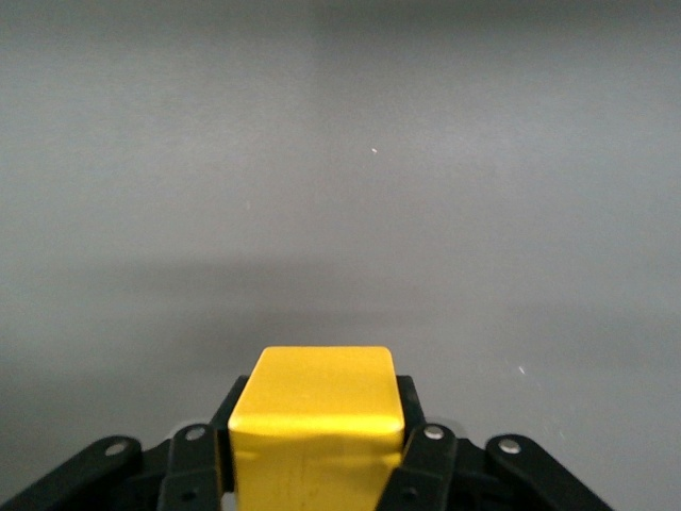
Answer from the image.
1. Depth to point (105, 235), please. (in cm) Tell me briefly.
The range from the camera to point (105, 235) is 40.3 centimetres.
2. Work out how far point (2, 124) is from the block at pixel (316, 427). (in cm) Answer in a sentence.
The vector from point (2, 124) to the block at pixel (316, 427) has a length of 45.2 centimetres.
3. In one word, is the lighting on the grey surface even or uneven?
Uneven
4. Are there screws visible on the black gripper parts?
Yes, there are.
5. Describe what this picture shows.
A shiny yellow block-shaped object sits between the black parts of a gripper, in front of a plain grey surface.
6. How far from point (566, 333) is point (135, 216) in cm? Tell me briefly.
Point (135, 216) and point (566, 333) are 43.3 centimetres apart.
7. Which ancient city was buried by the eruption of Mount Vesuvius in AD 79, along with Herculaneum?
Pompeii
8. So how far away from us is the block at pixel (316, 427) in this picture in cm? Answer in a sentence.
The distance from the camera to the block at pixel (316, 427) comes out to 11.4 centimetres.
